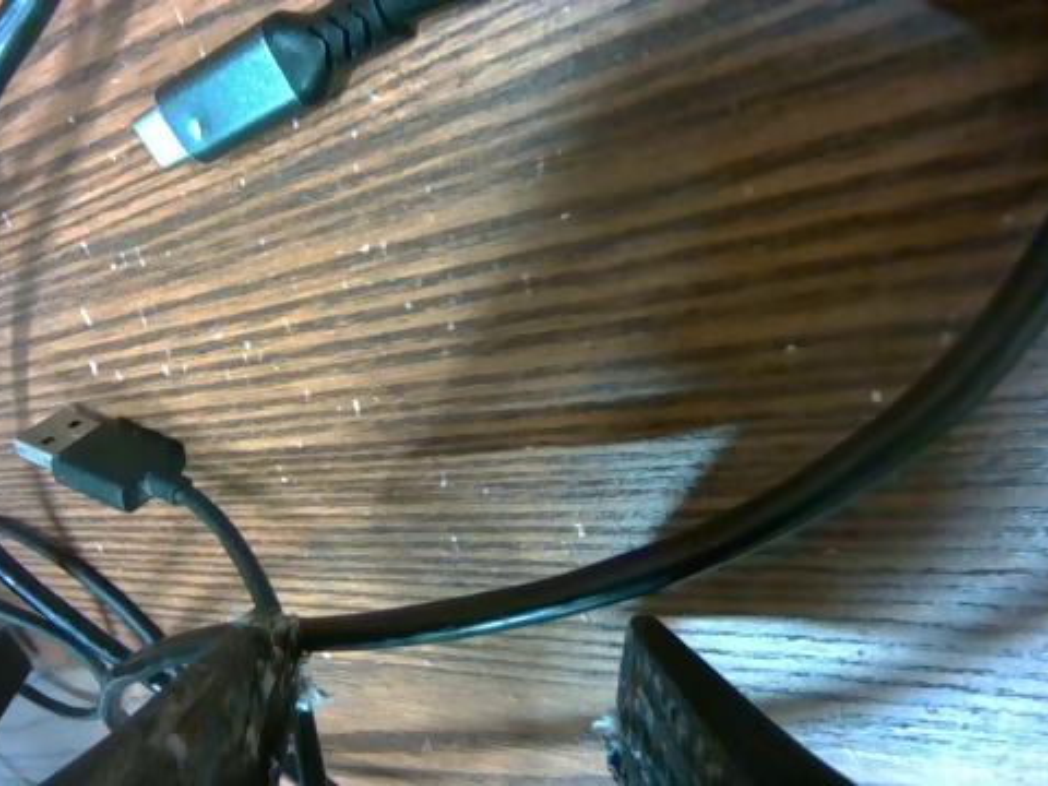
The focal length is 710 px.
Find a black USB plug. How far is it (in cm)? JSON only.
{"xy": [112, 459], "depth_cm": 13.0}
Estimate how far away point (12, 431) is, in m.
0.161
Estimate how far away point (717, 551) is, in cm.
9.1
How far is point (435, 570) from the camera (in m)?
0.119
